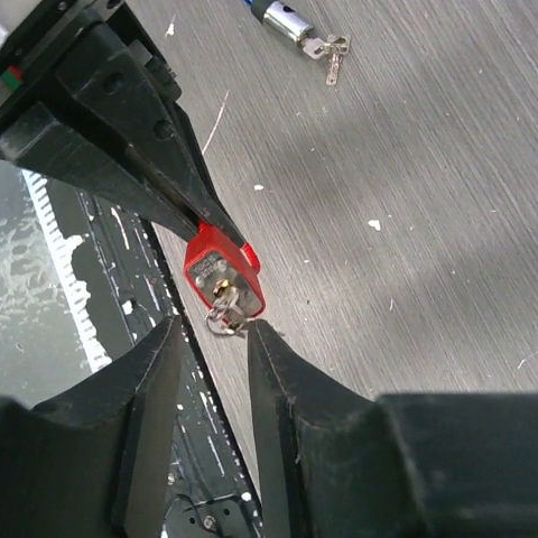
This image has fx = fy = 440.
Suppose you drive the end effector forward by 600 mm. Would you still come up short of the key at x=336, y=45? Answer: no
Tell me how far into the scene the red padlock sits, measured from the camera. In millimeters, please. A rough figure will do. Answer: 161 mm
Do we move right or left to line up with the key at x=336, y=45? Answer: right
